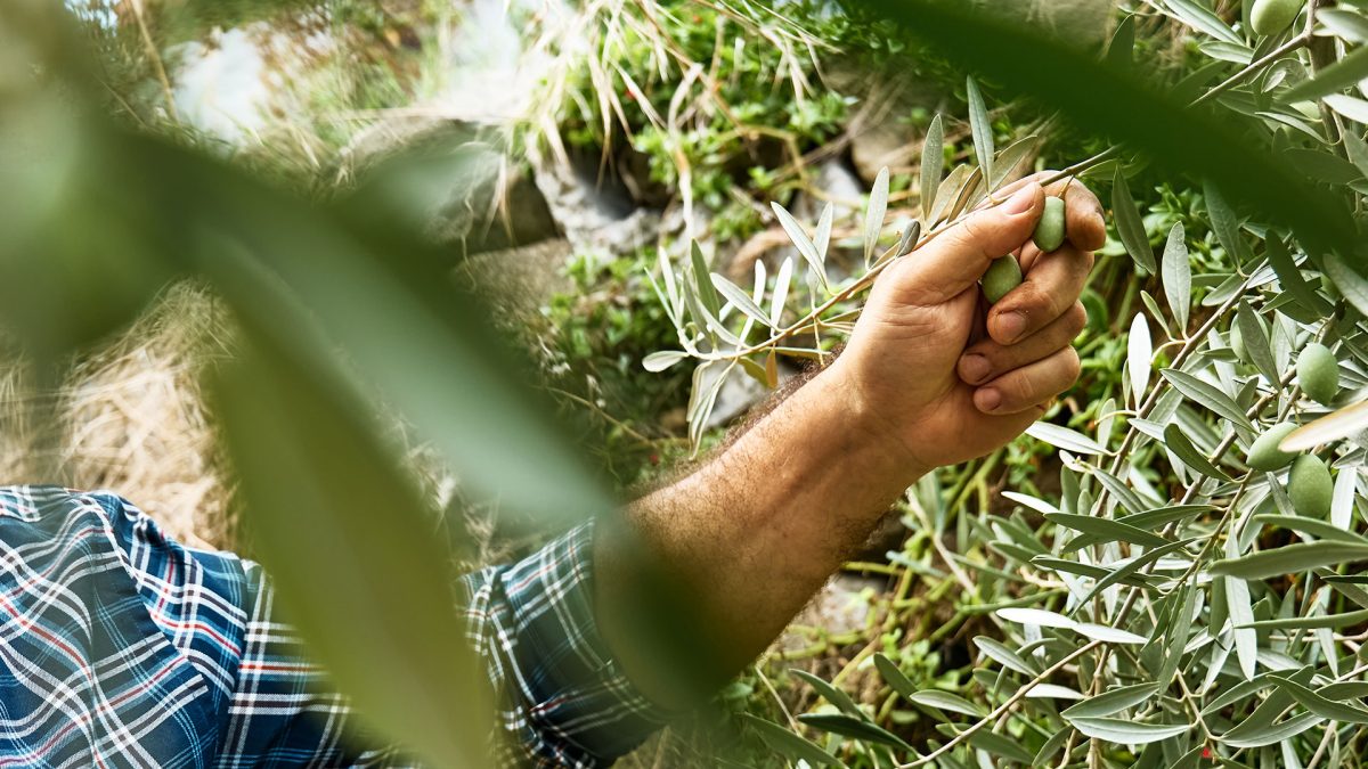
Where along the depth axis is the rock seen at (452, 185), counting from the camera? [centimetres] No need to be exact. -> Approximately 158 cm.
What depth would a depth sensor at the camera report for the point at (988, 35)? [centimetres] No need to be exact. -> Approximately 146 cm.
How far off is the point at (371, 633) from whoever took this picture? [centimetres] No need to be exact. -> Approximately 150 cm.
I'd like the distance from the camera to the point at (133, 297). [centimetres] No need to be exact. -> Approximately 151 cm.
